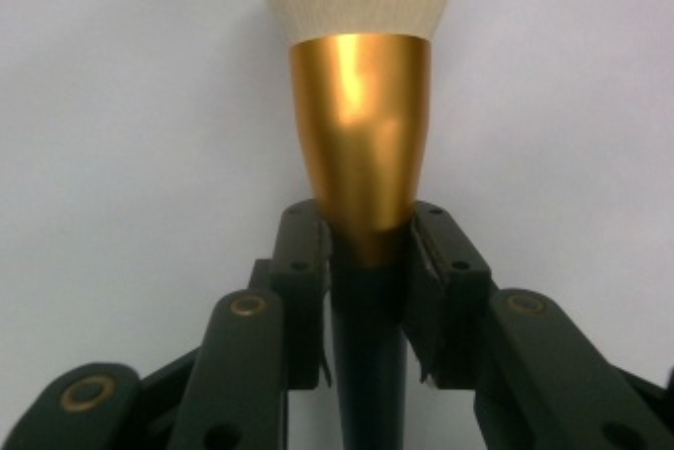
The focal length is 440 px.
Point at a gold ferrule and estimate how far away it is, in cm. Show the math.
Position in the image: (360, 73)
Endpoints: (360, 35), (360, 266)
Apparent size = 266 - 35 = 231 px
Physical size ≈ 4.0 cm
Depth = focal length × physical size / apparent size = 440 × 4.0 / 231 = 7.6 cm
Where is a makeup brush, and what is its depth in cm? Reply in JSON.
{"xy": [358, 15], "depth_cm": 6.8}
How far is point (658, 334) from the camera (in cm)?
13.9
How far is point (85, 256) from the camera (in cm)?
12.4
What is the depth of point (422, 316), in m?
0.077
